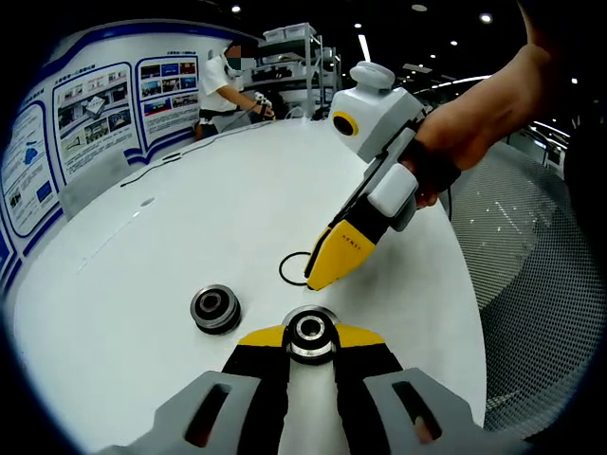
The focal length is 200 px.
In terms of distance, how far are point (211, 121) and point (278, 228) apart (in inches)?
57.22

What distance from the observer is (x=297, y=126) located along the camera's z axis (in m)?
1.073

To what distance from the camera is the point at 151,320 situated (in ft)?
0.452

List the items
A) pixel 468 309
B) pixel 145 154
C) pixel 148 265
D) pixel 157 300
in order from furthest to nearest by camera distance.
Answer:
pixel 145 154 → pixel 148 265 → pixel 157 300 → pixel 468 309

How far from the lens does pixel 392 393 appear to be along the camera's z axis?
0.044 metres

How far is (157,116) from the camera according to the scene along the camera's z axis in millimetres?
1499

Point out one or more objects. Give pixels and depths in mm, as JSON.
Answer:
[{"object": "wheel", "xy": [310, 332], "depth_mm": 123}]

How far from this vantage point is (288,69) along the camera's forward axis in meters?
1.832

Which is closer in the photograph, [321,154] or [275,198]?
[275,198]

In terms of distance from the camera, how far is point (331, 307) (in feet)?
0.522

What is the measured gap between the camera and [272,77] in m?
1.891

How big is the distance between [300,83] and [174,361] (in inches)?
113.12

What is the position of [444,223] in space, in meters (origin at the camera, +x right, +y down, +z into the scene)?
(0.203, -0.014, 0.249)

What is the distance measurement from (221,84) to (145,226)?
1.304 metres

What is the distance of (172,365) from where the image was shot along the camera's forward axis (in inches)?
4.24

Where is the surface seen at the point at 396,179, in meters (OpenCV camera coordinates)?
(0.058, -0.035, 0.119)

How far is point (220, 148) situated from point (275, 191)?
0.557 meters

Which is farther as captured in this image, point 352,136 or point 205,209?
point 205,209
